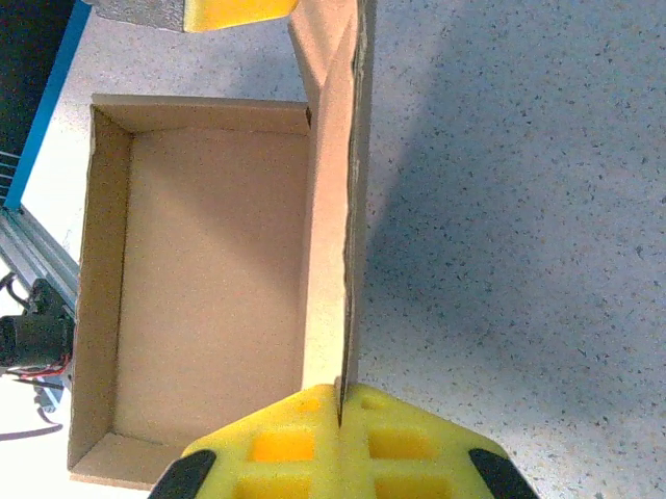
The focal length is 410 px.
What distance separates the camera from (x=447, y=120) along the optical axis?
29.9 centimetres

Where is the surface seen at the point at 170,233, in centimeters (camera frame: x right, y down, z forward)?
(-12.6, -1.6, 31.1)

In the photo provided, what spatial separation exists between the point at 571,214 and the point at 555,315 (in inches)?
2.52

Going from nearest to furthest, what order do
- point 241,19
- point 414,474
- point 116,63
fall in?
point 414,474 < point 241,19 < point 116,63

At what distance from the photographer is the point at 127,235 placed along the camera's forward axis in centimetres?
31.5

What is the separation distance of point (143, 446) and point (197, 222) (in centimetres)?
17.4

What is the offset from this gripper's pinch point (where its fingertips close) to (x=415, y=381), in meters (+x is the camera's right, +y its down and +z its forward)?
(0.057, 0.057, 0.198)

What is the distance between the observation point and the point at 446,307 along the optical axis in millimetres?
286

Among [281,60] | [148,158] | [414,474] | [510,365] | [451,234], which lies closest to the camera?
[414,474]

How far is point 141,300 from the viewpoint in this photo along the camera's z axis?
1.025 ft

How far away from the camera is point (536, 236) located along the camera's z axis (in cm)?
26.2

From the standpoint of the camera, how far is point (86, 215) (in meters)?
0.286

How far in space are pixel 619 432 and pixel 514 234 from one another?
12.9 cm

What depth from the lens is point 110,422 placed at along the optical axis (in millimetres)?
313

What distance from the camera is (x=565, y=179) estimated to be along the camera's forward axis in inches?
10.13

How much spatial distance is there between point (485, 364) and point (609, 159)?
0.490 ft

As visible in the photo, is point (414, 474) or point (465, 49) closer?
point (414, 474)

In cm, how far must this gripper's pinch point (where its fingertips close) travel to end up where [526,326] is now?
20.7

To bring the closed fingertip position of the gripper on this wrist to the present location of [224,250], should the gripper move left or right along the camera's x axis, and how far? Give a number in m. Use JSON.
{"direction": "left", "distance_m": 0.084}

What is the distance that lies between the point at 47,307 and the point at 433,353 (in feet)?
1.641

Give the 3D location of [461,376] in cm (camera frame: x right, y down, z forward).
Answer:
(8.6, 8.4, 27.6)

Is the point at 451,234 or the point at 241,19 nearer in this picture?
the point at 241,19

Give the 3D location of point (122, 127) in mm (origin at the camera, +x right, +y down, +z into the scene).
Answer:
(-162, -96, 308)

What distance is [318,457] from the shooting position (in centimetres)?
6.1

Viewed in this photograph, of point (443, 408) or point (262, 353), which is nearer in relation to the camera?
point (443, 408)

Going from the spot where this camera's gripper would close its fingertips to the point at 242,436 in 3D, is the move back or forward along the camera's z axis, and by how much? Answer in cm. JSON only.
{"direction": "back", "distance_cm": 2.6}

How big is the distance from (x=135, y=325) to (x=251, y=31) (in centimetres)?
30.5
